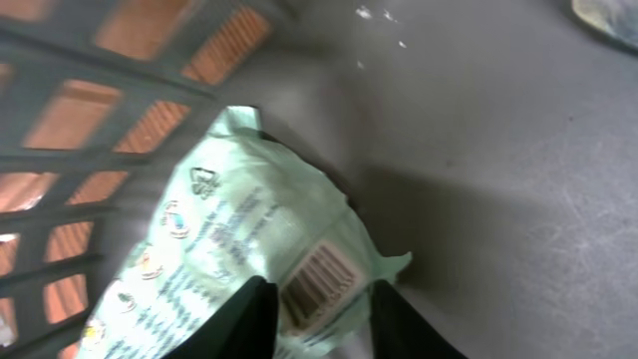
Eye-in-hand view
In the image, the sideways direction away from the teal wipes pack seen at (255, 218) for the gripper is right.
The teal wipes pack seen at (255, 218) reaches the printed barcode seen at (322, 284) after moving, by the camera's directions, 0.019 m to the right, 0.017 m down and 0.006 m back.
